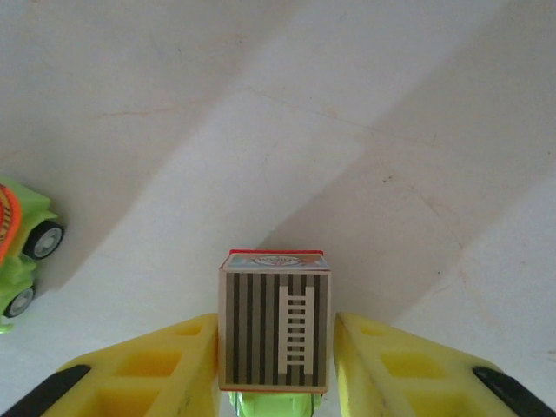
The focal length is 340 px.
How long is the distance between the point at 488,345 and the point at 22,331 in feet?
0.52

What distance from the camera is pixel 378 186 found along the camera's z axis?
0.11 meters

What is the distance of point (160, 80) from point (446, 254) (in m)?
0.11

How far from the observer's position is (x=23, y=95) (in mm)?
115

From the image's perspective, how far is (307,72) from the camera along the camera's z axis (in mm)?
113

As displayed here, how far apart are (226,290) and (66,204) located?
0.07m

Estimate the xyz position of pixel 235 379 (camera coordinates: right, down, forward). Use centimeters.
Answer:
(-0.9, 3.9, 7.8)

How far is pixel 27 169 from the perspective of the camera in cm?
11.6

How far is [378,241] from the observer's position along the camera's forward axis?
0.11m

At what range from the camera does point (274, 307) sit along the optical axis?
0.253 ft

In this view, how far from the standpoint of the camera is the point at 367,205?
113 millimetres

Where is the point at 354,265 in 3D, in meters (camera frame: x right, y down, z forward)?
(0.026, 0.019, 0.113)

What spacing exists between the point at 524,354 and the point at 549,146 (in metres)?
0.07

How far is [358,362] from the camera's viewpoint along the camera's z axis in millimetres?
68

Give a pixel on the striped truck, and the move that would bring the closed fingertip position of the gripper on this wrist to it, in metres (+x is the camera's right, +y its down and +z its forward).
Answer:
(275, 322), offset (-0.001, -0.008, -0.017)
